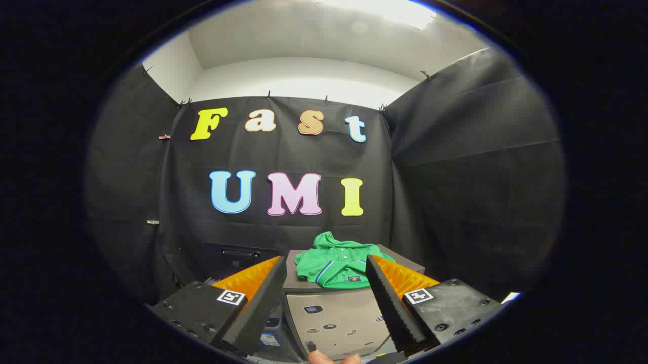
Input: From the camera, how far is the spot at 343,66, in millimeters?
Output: 1471 millimeters
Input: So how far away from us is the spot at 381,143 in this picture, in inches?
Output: 49.9 inches
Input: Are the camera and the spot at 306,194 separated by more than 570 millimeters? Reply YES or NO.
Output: YES
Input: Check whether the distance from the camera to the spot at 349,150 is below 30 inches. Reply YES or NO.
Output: NO
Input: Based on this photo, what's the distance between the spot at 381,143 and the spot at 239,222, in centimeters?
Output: 125.5 centimeters
